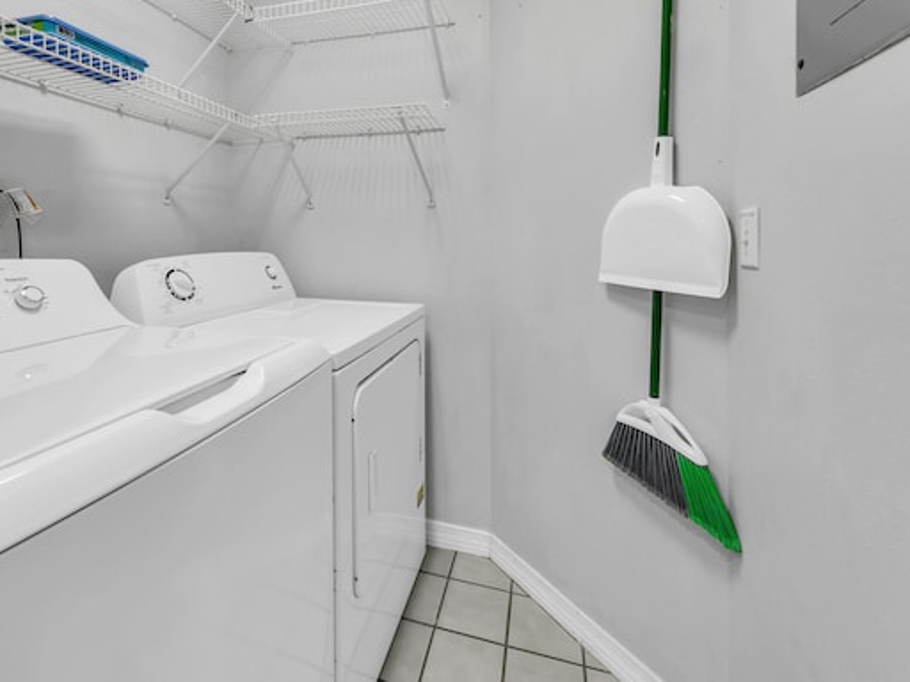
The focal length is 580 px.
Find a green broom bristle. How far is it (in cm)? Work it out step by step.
Location: (672, 480)
Endpoints: (612, 430), (740, 540)
Size in the image = sqrt((740 - 612)^2 + (540 - 430)^2) = 169 px
Real size ≈ 34.8 cm
Distance = focal length * real size / size in the image = 580 * 34.8 / 169 = 119.4 cm
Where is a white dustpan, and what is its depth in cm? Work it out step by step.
Location: (667, 237)
Endpoints: (654, 142), (697, 295)
Size in the image = sqrt((697 - 654)^2 + (295 - 142)^2) = 159 px
Real size ≈ 32.1 cm
Distance = focal length * real size / size in the image = 580 * 32.1 / 159 = 117.1 cm
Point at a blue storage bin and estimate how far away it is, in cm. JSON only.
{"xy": [71, 48], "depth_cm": 105.5}
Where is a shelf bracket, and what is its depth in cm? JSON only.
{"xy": [436, 47], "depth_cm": 168.5}
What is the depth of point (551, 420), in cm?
157.6
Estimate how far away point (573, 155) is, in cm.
147.8
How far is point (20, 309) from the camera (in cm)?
102.7
